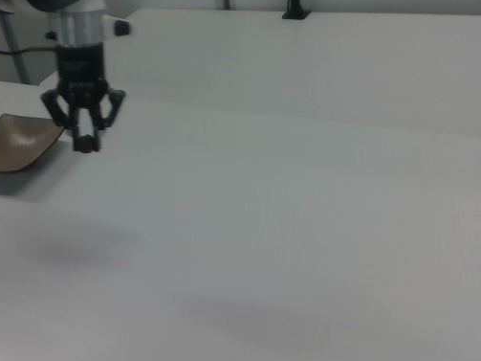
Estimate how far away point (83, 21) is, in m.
0.848
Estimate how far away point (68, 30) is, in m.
0.849
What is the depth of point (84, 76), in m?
0.879
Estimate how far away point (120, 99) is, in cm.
90.6
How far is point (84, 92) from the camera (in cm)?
91.2
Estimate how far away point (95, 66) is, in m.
0.884
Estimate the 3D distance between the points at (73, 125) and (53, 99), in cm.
5.3
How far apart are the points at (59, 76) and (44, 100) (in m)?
0.057
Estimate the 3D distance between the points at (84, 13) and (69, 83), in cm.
12.2
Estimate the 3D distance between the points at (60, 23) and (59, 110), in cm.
16.0
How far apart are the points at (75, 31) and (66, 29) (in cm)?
1.3
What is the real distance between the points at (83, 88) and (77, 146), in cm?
9.9
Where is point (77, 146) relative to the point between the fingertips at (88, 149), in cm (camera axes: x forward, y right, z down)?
-0.9, -1.6, -0.6
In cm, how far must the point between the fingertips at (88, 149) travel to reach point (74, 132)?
4.0
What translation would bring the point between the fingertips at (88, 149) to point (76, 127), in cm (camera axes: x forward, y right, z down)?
-1.2, -1.7, -3.6
